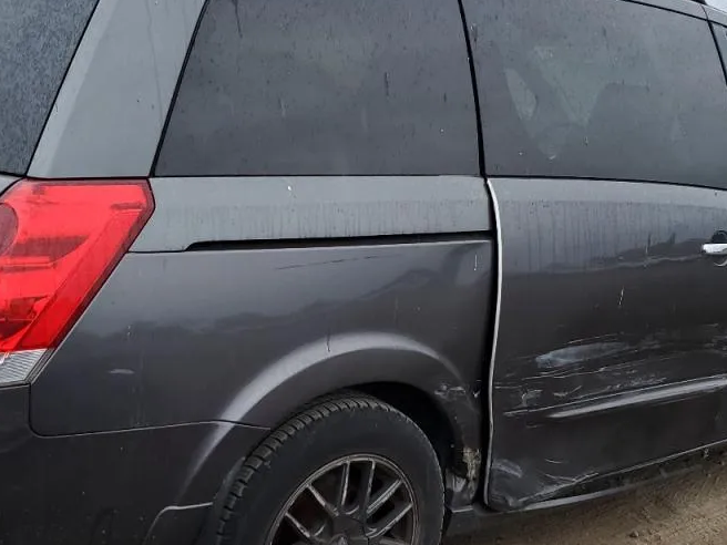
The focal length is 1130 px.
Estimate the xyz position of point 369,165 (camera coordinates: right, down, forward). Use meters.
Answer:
(0.01, -0.26, 2.77)

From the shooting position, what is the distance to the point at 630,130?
344cm

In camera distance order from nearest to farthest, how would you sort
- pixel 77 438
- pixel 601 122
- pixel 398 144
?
pixel 77 438, pixel 398 144, pixel 601 122

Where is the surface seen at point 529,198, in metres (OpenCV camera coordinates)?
(0.45, -0.20, 3.06)

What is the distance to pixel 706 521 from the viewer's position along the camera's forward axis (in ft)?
13.5

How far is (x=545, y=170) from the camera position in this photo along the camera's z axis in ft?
10.3

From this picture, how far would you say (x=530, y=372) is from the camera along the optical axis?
10.2ft

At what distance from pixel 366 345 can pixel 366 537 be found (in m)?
0.52

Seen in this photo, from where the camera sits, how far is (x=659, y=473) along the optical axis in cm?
377

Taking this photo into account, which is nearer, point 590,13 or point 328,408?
point 328,408

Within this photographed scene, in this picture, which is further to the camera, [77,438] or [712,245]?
[712,245]

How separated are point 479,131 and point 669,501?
1959mm

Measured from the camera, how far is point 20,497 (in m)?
2.26

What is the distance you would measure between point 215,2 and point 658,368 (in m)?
1.81

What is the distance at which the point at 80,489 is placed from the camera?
7.62ft

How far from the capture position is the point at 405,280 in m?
2.76

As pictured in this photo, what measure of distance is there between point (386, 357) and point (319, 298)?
253 millimetres

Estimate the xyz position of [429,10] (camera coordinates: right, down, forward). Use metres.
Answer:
(0.17, -0.69, 2.98)

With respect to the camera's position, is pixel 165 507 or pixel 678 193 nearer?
pixel 165 507

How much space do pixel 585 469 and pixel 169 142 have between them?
1.69 m

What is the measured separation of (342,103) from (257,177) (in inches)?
13.2

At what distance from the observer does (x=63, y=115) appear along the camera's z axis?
2.35 m

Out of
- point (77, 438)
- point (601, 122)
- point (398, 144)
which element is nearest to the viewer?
point (77, 438)
